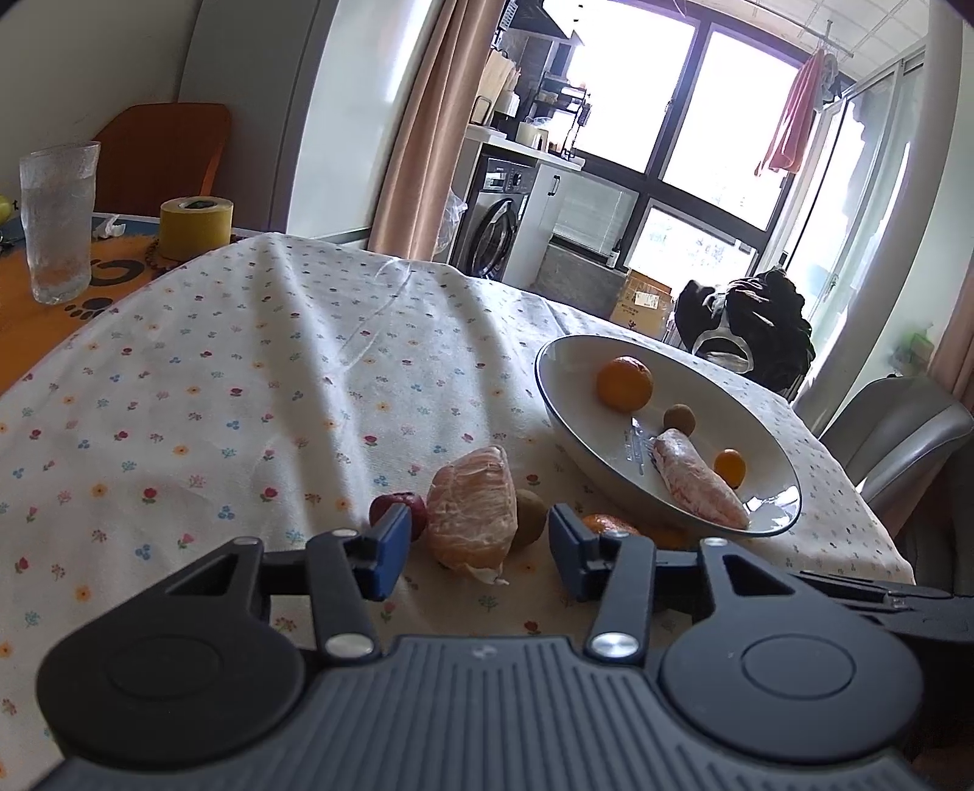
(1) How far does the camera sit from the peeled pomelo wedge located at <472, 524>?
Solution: 17.0 centimetres.
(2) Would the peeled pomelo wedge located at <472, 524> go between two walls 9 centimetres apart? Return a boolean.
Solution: True
